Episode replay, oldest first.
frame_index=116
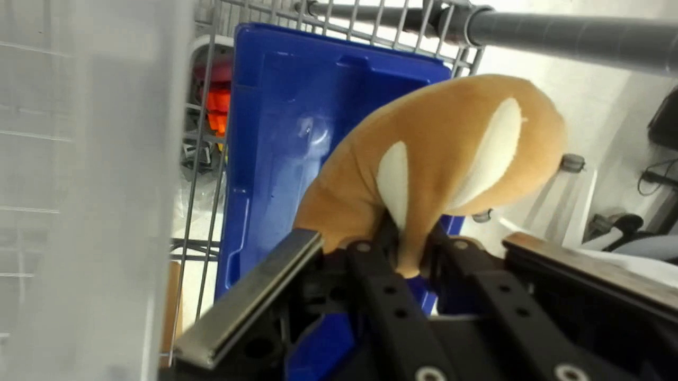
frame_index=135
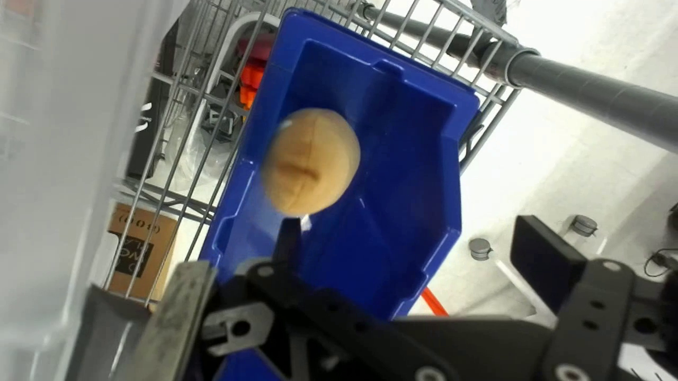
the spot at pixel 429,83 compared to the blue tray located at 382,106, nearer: The spot at pixel 429,83
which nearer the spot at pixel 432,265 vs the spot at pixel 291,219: The spot at pixel 291,219
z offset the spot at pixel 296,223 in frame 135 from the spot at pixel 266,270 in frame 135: 0.04 m
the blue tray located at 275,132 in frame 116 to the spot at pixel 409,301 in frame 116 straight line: 0.17 m
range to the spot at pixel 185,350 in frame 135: 0.08 m
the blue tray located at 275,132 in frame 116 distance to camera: 0.24 m
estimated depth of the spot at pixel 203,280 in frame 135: 0.11 m
